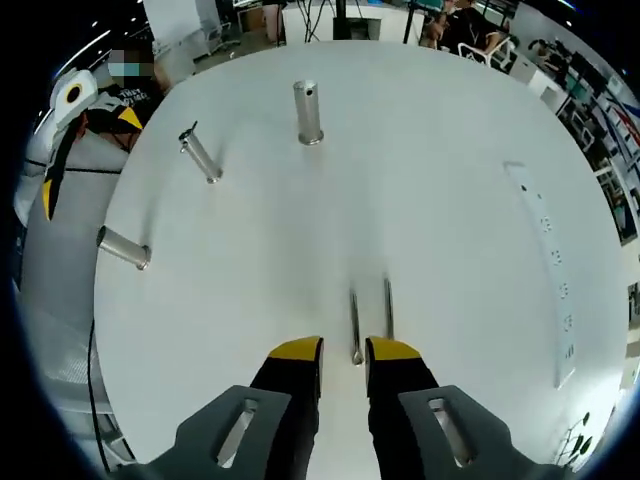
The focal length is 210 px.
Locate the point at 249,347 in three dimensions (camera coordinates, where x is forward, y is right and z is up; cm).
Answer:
(13.6, -6.2, -7.7)

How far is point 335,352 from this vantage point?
135 mm

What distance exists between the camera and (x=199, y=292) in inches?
5.89

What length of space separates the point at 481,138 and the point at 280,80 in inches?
12.33

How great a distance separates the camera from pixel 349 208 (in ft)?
0.566

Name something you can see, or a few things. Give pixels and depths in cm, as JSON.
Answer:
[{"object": "cotter pins", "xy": [354, 326], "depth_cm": 14.1}]

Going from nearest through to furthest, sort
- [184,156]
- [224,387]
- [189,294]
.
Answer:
[224,387] < [189,294] < [184,156]

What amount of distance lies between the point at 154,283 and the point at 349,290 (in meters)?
0.188

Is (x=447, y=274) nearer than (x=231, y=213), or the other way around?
(x=447, y=274)

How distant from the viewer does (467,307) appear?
142 mm

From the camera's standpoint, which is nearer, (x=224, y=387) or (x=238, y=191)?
(x=224, y=387)

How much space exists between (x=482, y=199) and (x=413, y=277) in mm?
120

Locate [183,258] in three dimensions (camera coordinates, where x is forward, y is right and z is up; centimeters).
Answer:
(16.0, -13.8, -1.3)

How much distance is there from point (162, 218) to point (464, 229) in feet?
1.004

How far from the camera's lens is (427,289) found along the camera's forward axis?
149mm

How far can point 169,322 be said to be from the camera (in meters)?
0.140

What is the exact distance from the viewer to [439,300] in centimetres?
14.6

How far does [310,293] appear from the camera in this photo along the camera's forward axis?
0.492 feet
